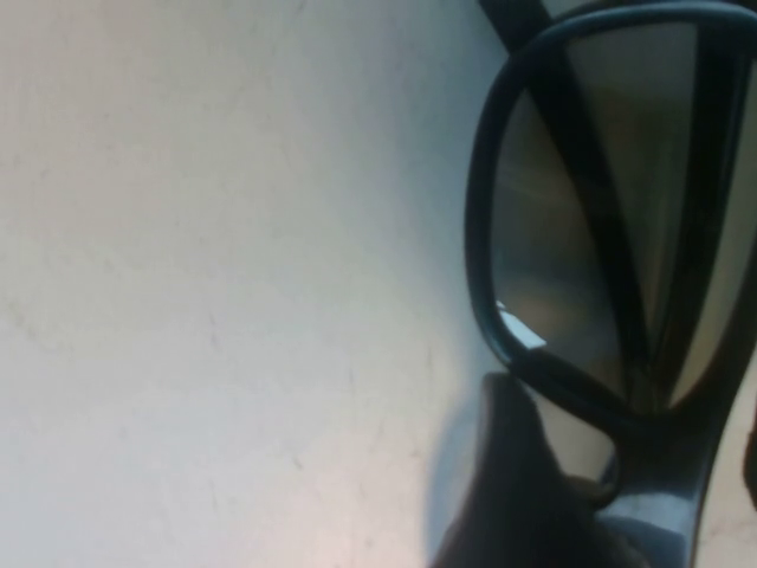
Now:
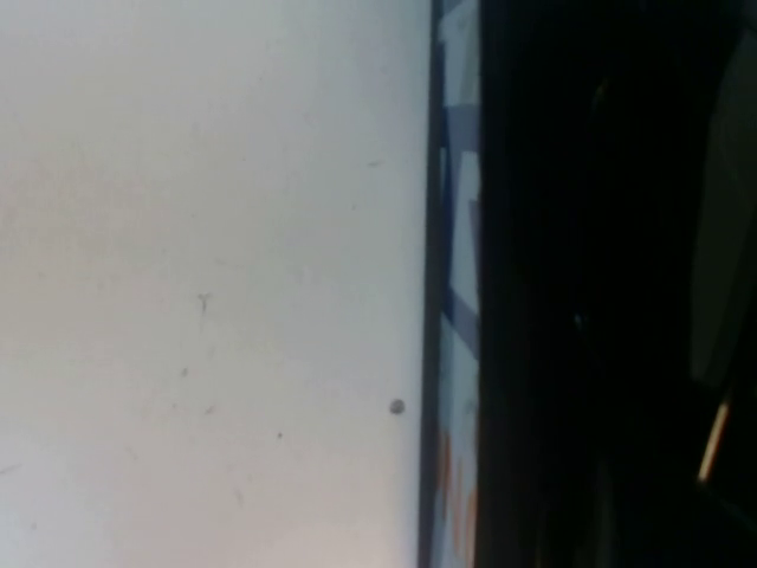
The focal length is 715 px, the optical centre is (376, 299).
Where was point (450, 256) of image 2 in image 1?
out of view
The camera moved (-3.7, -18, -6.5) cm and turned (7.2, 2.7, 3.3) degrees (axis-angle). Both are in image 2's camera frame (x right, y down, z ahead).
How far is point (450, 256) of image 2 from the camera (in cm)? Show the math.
Same point in image 1: out of view, so can't triangulate
Depth ≈ 13.6 cm
